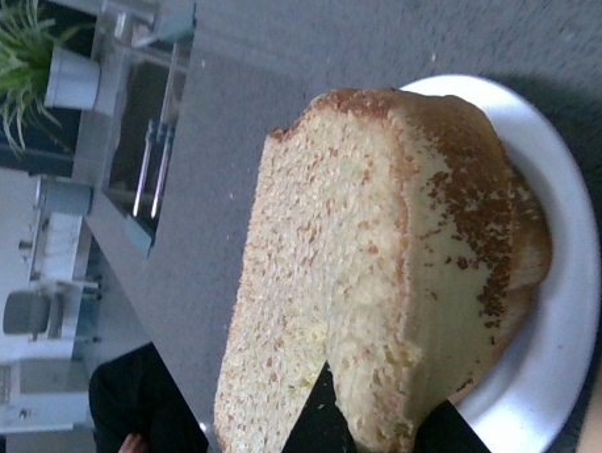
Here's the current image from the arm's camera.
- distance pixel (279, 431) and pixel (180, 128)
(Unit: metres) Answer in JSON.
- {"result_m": 0.689}
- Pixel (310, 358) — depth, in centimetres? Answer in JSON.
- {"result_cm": 11.5}
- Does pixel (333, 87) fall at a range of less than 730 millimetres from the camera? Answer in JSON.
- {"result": true}
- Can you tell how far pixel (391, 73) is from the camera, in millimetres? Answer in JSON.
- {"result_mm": 330}
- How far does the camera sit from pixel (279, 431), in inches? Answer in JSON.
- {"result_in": 4.8}
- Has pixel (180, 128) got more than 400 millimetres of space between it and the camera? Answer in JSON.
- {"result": true}
